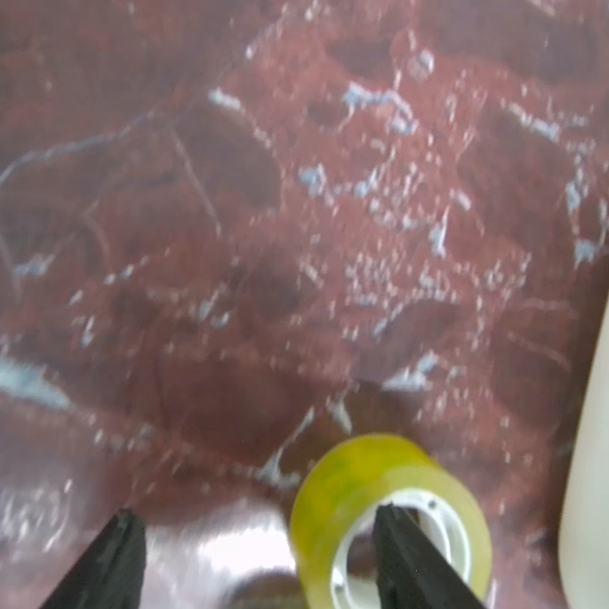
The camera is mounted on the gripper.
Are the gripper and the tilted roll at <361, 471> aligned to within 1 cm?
no
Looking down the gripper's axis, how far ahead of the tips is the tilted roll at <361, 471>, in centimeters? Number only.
1
